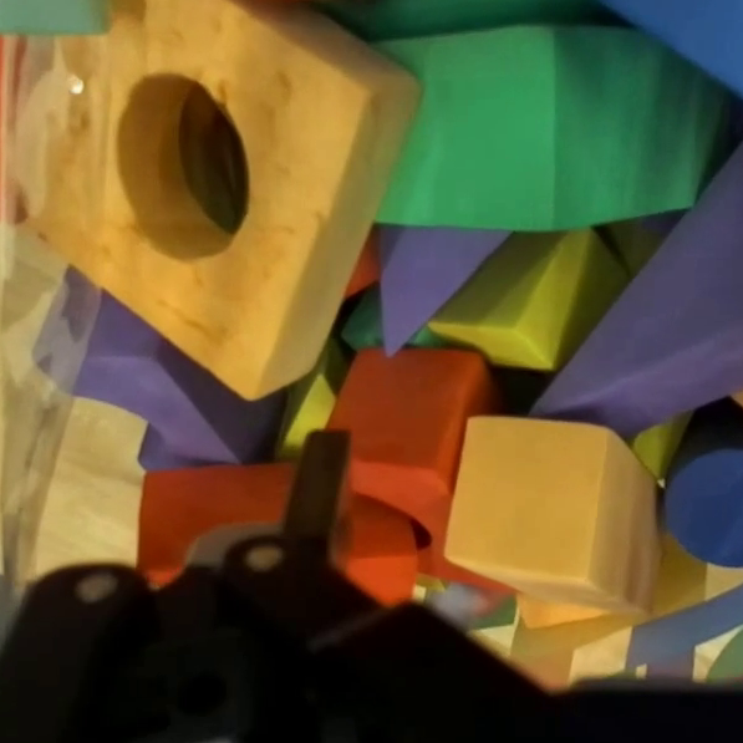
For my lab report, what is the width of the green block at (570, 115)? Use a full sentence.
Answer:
The green block at (570, 115) measures 3.6 centimeters across.
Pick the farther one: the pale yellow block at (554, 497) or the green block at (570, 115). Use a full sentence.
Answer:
In terms of distance to the camera, between the pale yellow block at (554, 497) and the green block at (570, 115) the larger belongs to the pale yellow block.
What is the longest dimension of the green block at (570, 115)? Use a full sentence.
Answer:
Measured along its longest side, the green block at (570, 115) is about 6.5 centimeters.
